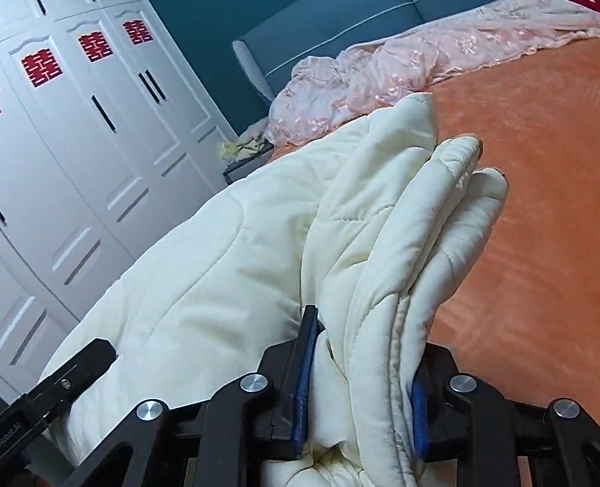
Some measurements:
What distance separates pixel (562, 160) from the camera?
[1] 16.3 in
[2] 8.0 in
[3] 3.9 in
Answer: [1] 16.3 in
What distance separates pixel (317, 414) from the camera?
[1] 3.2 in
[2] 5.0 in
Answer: [1] 3.2 in
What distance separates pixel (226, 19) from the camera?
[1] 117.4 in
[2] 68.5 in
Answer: [2] 68.5 in
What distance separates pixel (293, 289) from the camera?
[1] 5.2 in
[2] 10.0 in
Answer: [1] 5.2 in
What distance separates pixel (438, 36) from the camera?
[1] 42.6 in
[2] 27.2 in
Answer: [1] 42.6 in
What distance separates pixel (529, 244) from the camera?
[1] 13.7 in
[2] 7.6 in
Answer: [1] 13.7 in
